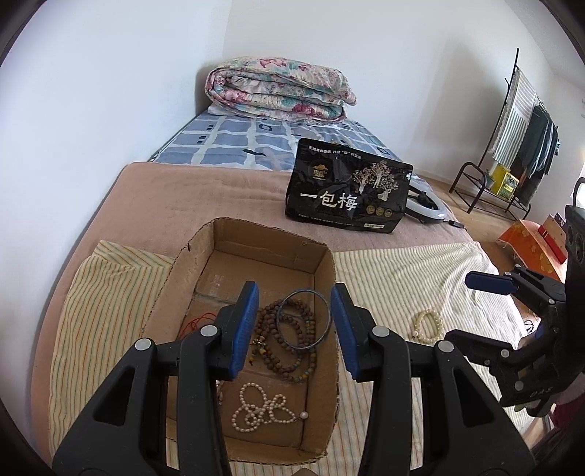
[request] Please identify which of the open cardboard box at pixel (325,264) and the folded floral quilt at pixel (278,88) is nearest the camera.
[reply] open cardboard box
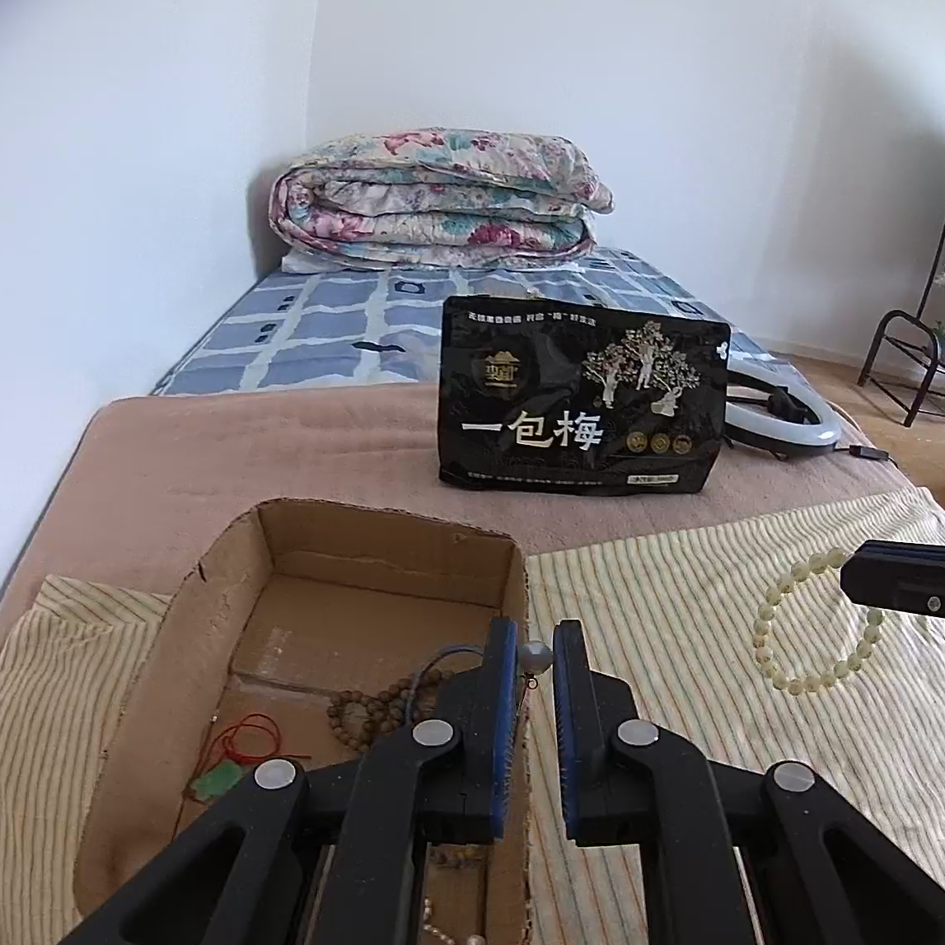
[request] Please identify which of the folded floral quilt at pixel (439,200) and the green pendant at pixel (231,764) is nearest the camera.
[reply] green pendant
